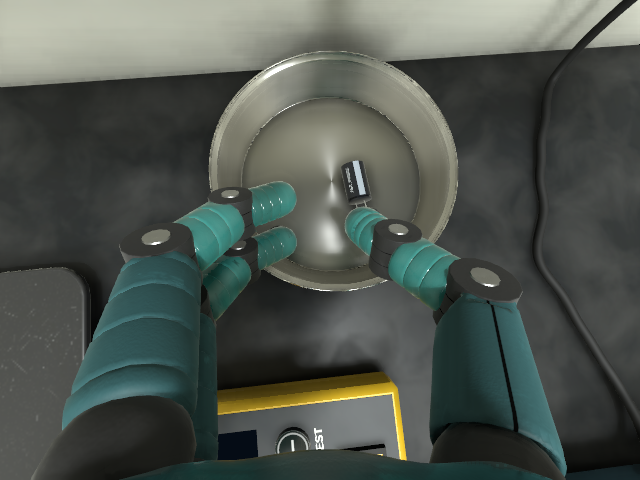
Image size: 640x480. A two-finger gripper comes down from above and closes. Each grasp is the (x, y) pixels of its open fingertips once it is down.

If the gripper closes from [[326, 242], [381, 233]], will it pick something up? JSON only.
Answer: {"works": false, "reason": "misses"}

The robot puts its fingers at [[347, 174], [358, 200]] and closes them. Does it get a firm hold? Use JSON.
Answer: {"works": false, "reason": "too_narrow"}

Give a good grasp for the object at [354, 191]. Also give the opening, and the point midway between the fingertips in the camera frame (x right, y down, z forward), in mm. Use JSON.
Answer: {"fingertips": [[327, 192], [379, 181]], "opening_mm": 38, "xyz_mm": [23, -37, 188]}

